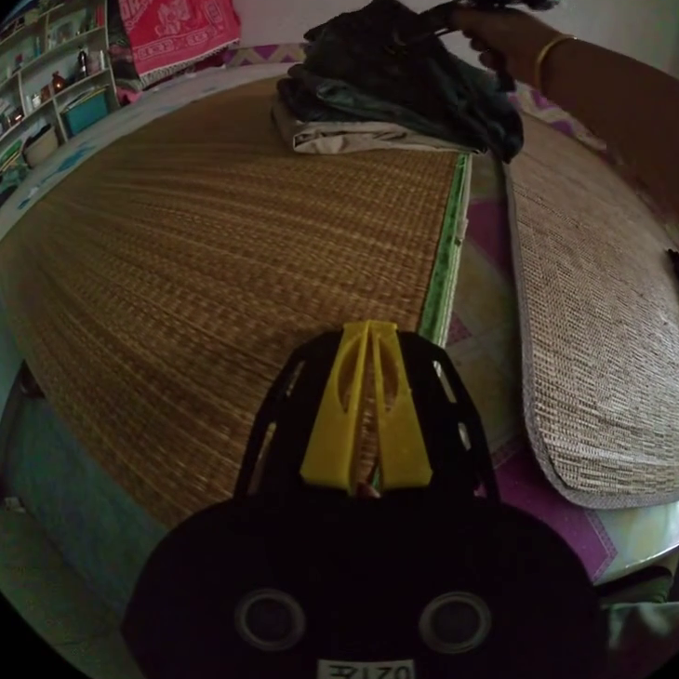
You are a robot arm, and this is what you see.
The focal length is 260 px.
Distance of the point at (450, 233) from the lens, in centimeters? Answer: 31.7
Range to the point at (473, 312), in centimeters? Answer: 29.0
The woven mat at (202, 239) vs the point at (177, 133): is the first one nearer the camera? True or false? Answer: True
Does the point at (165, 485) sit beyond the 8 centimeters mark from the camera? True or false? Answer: True
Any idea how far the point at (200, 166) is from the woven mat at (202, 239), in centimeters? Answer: 24.5
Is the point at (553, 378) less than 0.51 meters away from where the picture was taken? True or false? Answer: True
